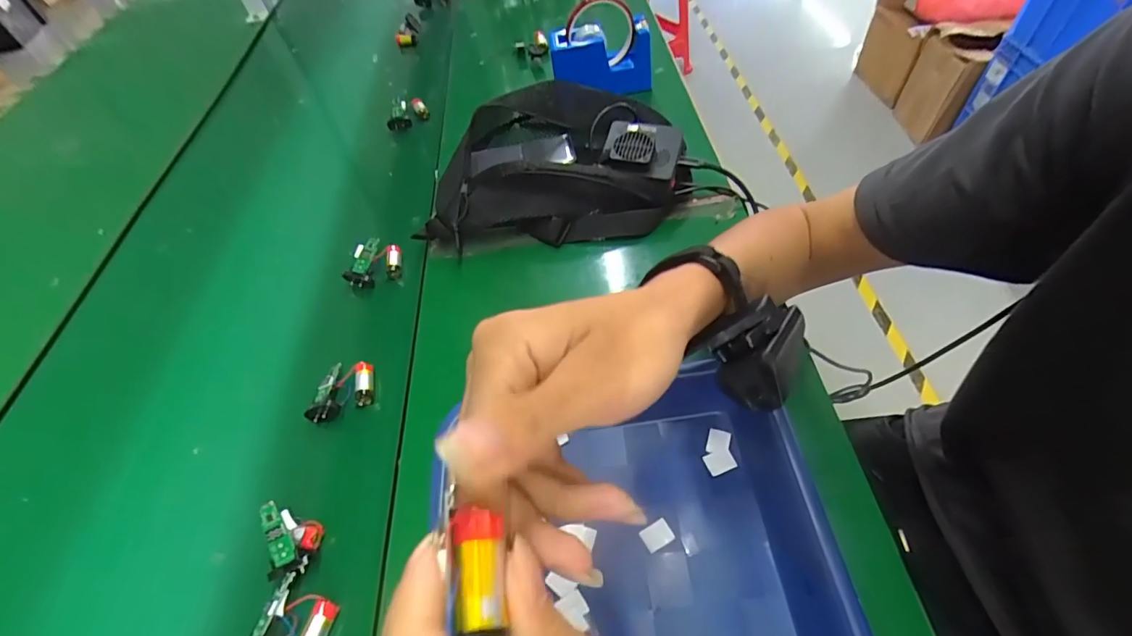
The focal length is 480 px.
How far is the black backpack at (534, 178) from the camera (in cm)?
52.9
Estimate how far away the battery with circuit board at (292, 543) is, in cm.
34.5
